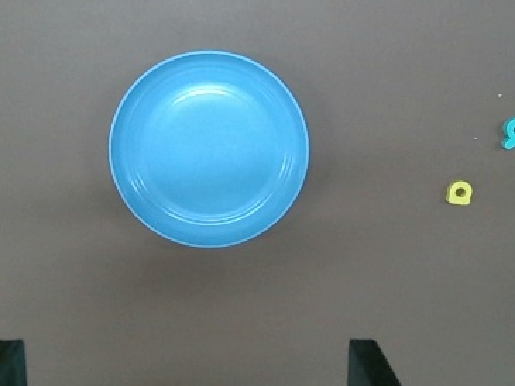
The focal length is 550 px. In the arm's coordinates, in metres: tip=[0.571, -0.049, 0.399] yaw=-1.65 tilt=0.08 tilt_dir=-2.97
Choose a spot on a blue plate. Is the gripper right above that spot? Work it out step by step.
Blue plate: at (208, 138)
Going straight down, the gripper lands at: (205, 142)
Error right in the image ≈ 0.003 m
Error up in the image ≈ 0.004 m
Image right, in the arm's axes = (cos(yaw), sin(yaw)) = (cos(-1.65), sin(-1.65)) = (-0.079, -0.997)
Image up, in the arm's axes = (-sin(yaw), cos(yaw)) = (0.997, -0.079)
Move = error right * image right + error up * image up = 0.003 * (-0.079, -0.997) + 0.004 * (0.997, -0.079) = (0.004, -0.003) m
Target = tip + move = (0.571, -0.049) + (0.004, -0.003) = (0.575, -0.052) m
Length of the move = sqrt(0.004^2 + (-0.003)^2) = 0.005 m
Lined up (within 0.02 m)? 0.005 < 0.02, so yes
